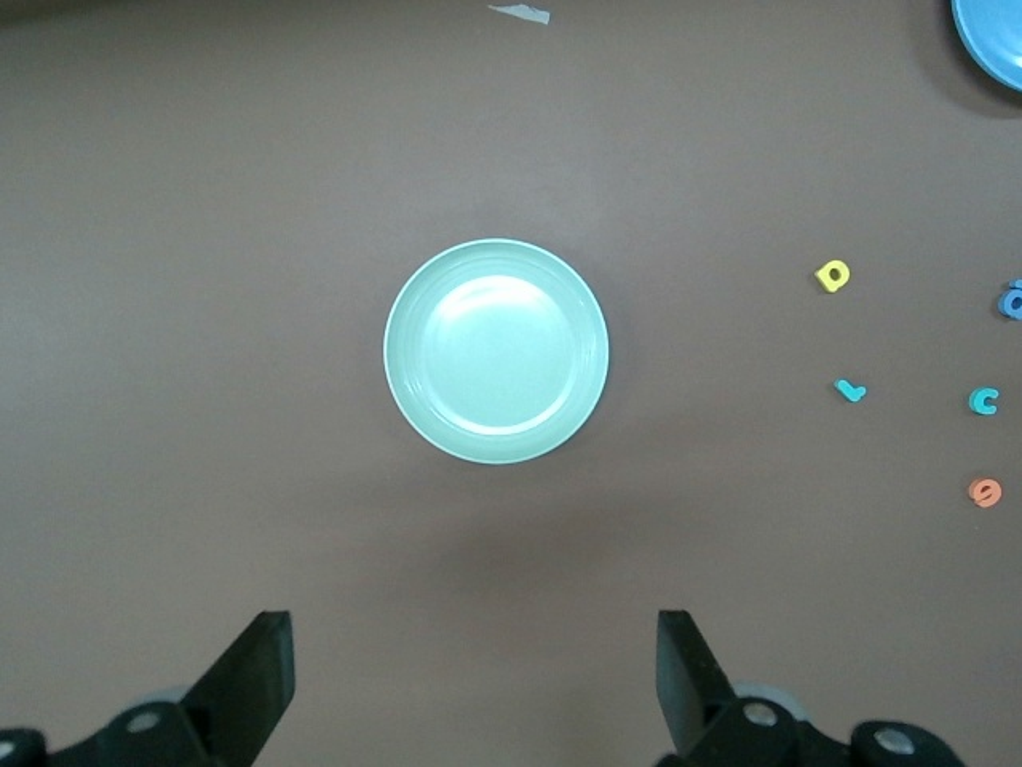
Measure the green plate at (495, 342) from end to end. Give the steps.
Actual size ≈ 19.6 cm
Endpoints: (495, 240), (495, 462)
Apparent size = 462 - 240 = 222 px
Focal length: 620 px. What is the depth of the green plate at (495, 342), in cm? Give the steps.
Distance from the camera = focal length * actual size / apparent size = 620 * 19.6 / 222 = 54.7 cm
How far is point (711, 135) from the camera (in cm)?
54.7
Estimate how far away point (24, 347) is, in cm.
57.1
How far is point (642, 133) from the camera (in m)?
0.547
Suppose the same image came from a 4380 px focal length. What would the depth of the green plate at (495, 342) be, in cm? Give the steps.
Distance from the camera = focal length * actual size / apparent size = 4380 * 19.6 / 222 = 386.7 cm
